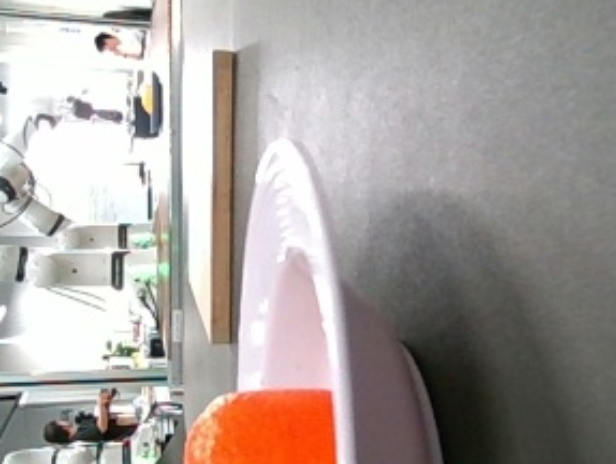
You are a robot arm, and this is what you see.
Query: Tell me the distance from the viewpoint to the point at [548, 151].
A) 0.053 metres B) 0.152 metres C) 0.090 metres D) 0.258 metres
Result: B
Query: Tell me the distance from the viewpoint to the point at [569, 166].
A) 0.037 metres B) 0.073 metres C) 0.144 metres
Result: C
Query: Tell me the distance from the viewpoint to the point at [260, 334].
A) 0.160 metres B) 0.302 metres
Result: B
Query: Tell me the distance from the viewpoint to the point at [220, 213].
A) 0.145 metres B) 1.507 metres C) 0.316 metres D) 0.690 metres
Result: D
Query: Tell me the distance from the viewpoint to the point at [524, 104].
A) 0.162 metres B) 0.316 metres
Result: A
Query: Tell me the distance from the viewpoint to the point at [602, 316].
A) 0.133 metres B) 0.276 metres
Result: A
